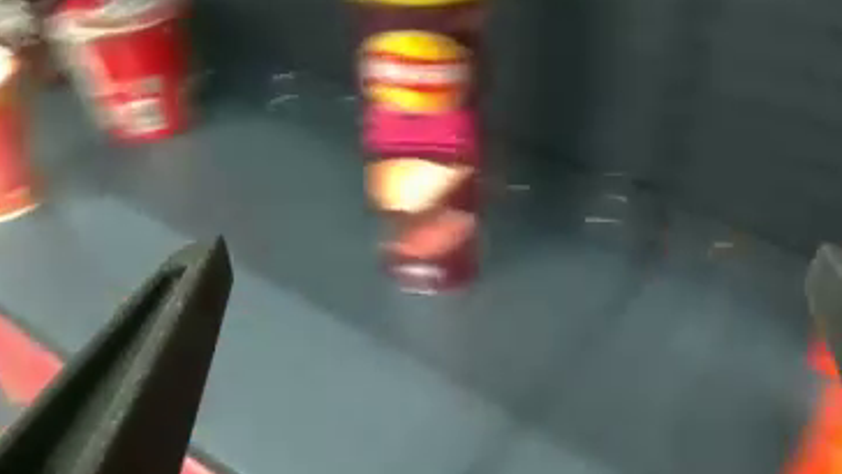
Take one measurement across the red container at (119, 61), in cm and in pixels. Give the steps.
True span ≈ 9.3 cm
Edges: (65, 61), (186, 61)
Span in the image = 186 - 65 = 121 px
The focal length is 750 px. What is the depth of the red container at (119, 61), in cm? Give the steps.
Depth = focal length * true span / span in the image = 750 * 9.3 / 121 = 57.6 cm
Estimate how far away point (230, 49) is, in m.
0.668
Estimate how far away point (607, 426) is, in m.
0.415
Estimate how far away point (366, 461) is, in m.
0.400
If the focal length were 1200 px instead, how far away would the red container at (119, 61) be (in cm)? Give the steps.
Depth = focal length * true span / span in the image = 1200 * 9.3 / 121 = 92.2 cm
